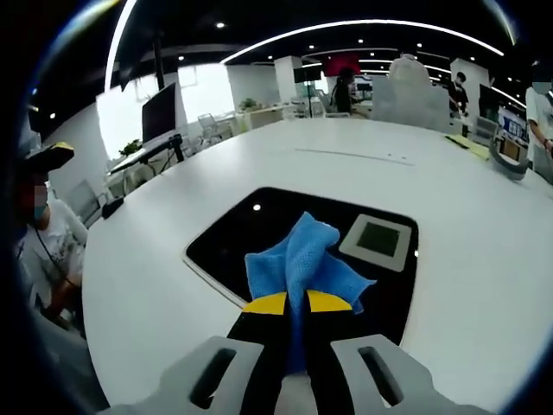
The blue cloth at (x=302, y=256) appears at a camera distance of 12.2 cm.
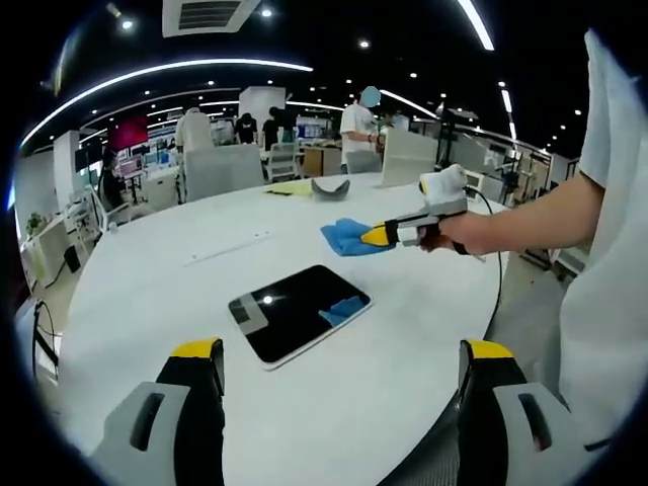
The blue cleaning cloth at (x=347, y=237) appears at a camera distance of 36.8 cm.
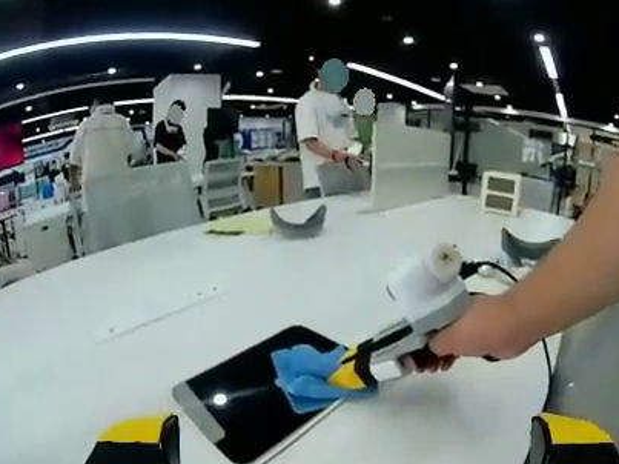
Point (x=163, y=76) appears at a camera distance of 508.9 cm.
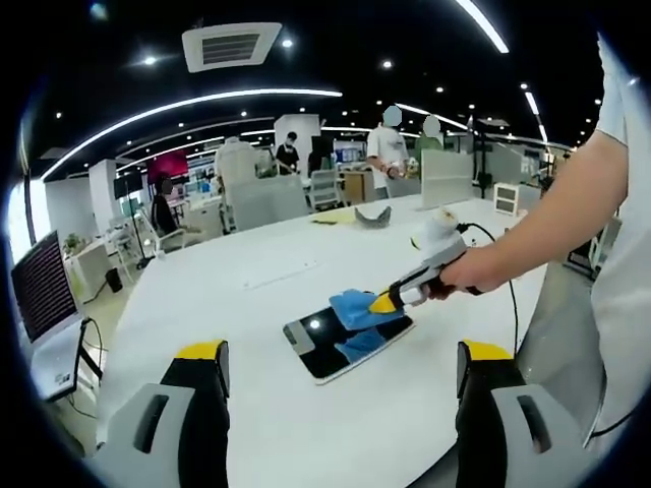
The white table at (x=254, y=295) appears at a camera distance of 54.0 cm.
